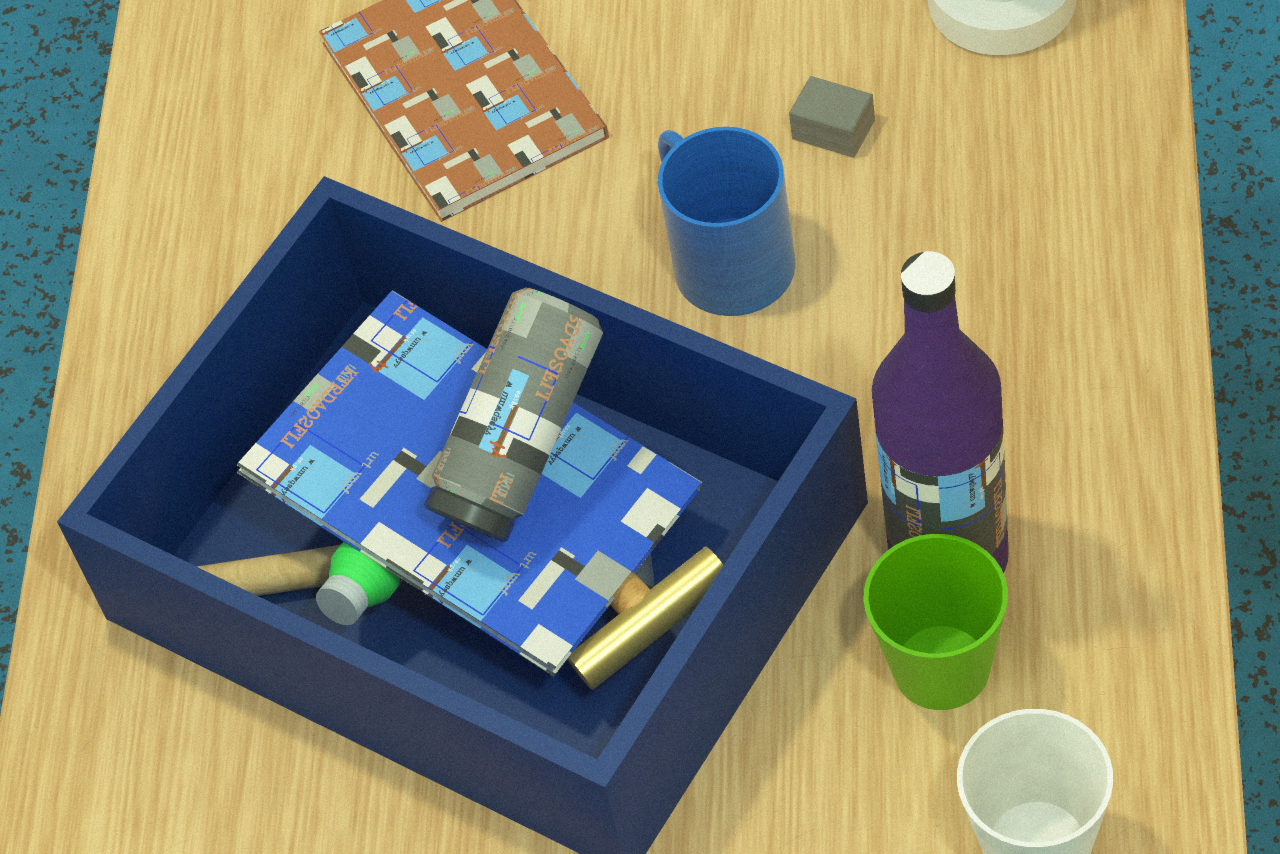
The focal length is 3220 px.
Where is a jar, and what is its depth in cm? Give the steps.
Location: (513, 413)
Endpoints: (464, 525), (562, 301)
Apparent span = sqrt((562 - 464)^2 + (525 - 301)^2) = 244 px
True span ≈ 14.8 cm
Distance = focal length * true span / apparent span = 3220 * 14.8 / 244 = 195.3 cm
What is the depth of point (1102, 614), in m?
2.008
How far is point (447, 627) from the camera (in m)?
2.055
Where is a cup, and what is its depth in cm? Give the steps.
Location: (1035, 784)
Endpoints: (957, 781), (1112, 781)
Apparent span = 1112 - 957 = 155 px
True span ≈ 8.9 cm
Distance = focal length * true span / apparent span = 3220 * 8.9 / 155 = 184.9 cm
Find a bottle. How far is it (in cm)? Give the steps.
Location: (940, 421)
Endpoints: (874, 416), (1001, 410)
Apparent span = sqrt((1001 - 874)^2 + (416 - 410)^2) = 127 px
True span ≈ 7.4 cm
Distance = focal length * true span / apparent span = 3220 * 7.4 / 127 = 187.6 cm
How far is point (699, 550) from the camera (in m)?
2.065
